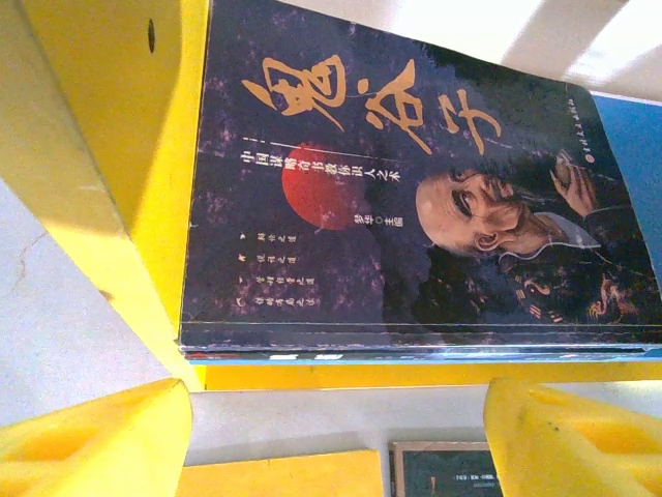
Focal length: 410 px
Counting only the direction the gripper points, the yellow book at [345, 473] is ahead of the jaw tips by 11.4 centimetres.
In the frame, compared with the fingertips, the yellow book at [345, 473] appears lower.
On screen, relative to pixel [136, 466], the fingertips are higher.
